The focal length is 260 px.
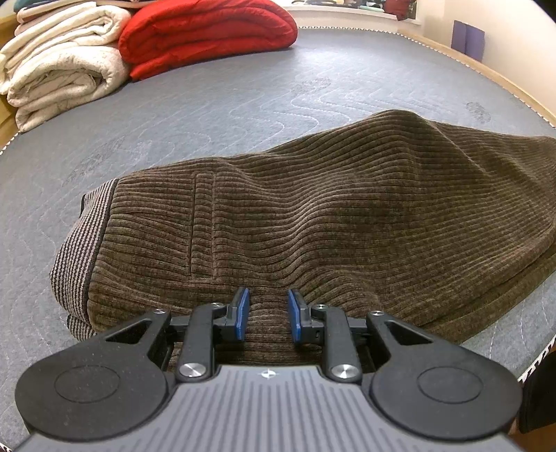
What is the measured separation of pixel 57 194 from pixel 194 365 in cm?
37.6

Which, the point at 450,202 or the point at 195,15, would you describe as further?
the point at 195,15

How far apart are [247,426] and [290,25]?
34.70 inches

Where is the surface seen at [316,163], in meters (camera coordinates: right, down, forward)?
(0.032, -0.049, 0.184)

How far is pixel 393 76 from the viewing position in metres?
0.48

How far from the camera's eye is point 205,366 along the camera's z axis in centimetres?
6.2

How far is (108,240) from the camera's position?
0.413ft

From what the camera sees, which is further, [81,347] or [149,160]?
[149,160]

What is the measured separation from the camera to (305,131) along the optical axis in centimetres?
30.9

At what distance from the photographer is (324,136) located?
189 mm

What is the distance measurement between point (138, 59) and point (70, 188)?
0.54m

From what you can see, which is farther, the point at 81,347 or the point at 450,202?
the point at 450,202

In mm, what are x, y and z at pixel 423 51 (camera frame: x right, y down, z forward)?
(644, -770, 769)

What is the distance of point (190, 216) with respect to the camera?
0.15 metres

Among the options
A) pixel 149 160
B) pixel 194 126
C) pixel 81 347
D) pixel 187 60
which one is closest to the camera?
pixel 81 347

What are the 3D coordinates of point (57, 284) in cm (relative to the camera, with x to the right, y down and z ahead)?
(-13.6, 3.4, 11.8)

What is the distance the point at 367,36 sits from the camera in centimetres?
88.7

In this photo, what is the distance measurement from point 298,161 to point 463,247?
142 mm

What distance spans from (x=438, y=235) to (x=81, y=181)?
418mm

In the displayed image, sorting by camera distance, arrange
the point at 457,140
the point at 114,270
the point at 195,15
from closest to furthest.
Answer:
1. the point at 114,270
2. the point at 457,140
3. the point at 195,15

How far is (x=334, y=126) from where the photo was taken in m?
0.31

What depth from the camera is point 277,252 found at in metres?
0.15
